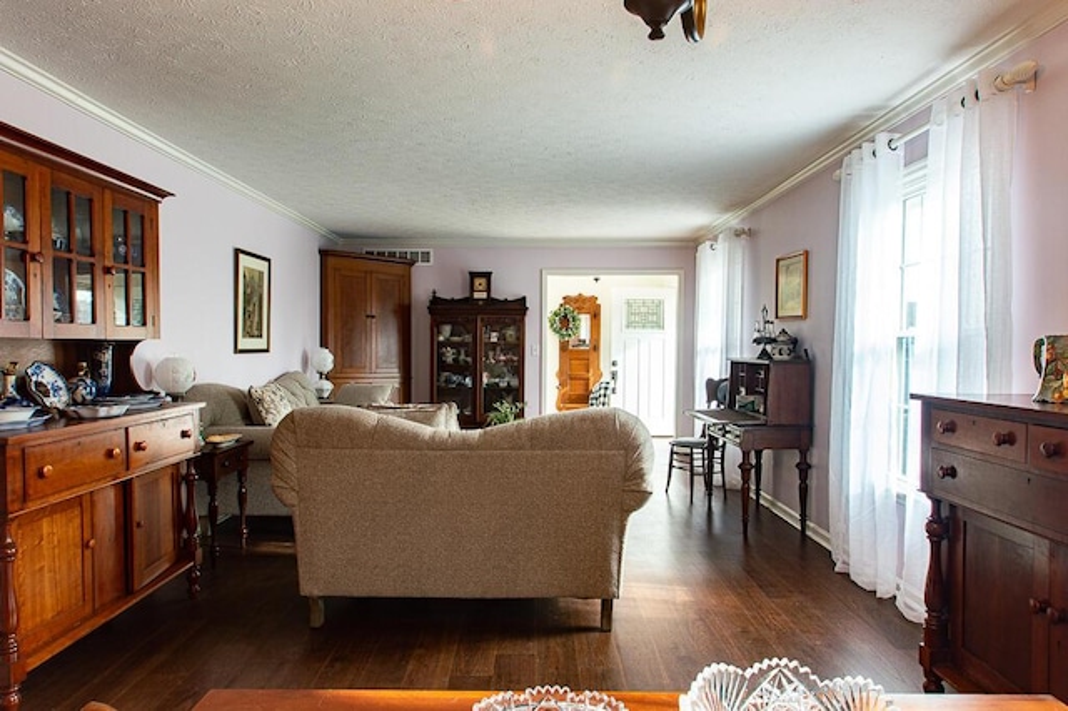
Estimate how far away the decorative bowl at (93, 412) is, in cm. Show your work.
Edges: (66, 412), (127, 410)
Real span ≈ 23.2 cm
Span in pixels = √((127 - 66)² + (412 - 410)²) = 61 px
Focal length ≈ 640 px
Distance from the camera = focal length · real span / span in pixels = 640 · 23.2 / 61 = 243.4 cm
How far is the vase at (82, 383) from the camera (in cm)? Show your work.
Edges: (78, 362), (87, 404)
Real span ≈ 18.4 cm
Span in pixels = √((87 - 78)² + (404 - 362)²) = 43 px
Distance from the camera = focal length · real span / span in pixels = 640 · 18.4 / 43 = 273.9 cm
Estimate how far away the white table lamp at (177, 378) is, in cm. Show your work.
Edges: (152, 376), (196, 376)
Real span ≈ 24.9 cm
Span in pixels = 196 - 152 = 44 px
Distance from the camera = focal length · real span / span in pixels = 640 · 24.9 / 44 = 362.2 cm
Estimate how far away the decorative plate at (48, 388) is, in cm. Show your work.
Edges: (30, 364), (65, 408)
Real span ≈ 22.1 cm
Span in pixels = √((65 - 30)² + (408 - 364)²) = 56 px
Distance from the camera = focal length · real span / span in pixels = 640 · 22.1 / 56 = 252.6 cm
